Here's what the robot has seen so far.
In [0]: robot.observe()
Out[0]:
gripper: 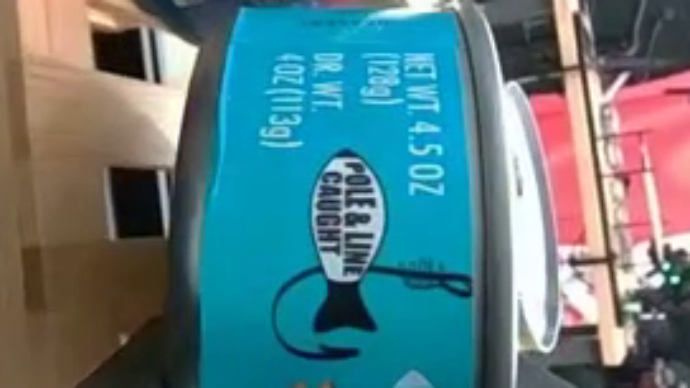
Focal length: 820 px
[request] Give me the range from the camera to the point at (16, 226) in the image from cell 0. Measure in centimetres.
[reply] 11.2 centimetres
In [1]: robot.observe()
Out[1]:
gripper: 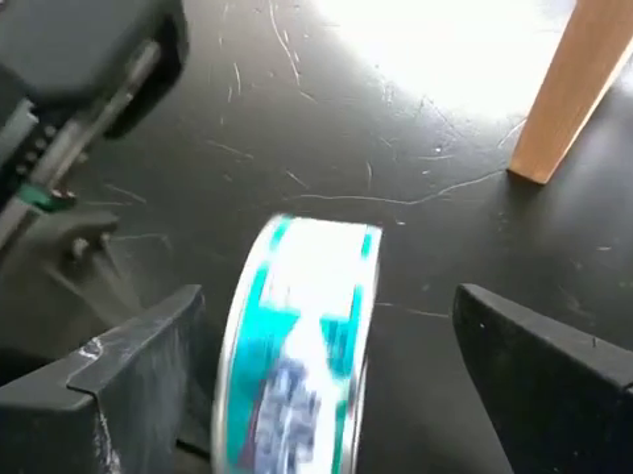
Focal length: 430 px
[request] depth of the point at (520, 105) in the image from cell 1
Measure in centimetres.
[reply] 23.1 centimetres
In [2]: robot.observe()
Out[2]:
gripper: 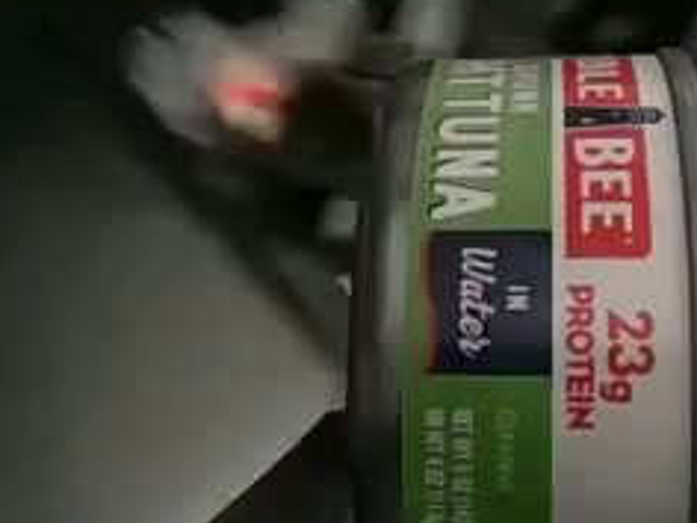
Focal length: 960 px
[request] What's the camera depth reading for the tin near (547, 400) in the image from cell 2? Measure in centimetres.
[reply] 8.5 centimetres
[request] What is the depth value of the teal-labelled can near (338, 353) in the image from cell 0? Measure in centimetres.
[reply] 8.1 centimetres
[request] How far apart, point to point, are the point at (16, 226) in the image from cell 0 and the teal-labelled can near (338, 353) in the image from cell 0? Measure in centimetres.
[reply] 5.6 centimetres
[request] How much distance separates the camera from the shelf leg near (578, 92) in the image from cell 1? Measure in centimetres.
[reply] 16.1 centimetres
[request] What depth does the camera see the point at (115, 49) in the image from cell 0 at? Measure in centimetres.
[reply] 13.8 centimetres
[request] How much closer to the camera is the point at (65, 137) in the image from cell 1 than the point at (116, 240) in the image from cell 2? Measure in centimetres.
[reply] 44.5 centimetres
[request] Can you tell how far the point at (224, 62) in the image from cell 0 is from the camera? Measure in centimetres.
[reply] 9.1 centimetres
